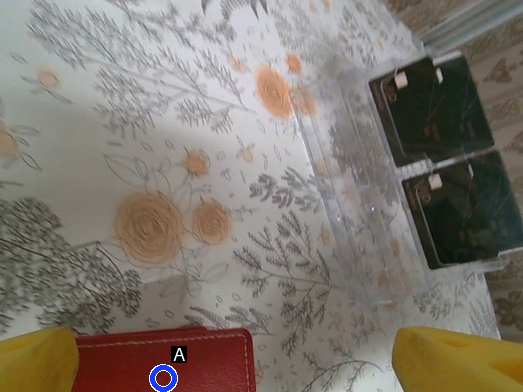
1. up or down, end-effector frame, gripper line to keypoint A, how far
Down by 4.8 cm.
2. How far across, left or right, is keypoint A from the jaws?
Left by 3.3 cm.
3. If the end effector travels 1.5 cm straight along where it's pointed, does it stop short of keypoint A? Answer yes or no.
Yes.
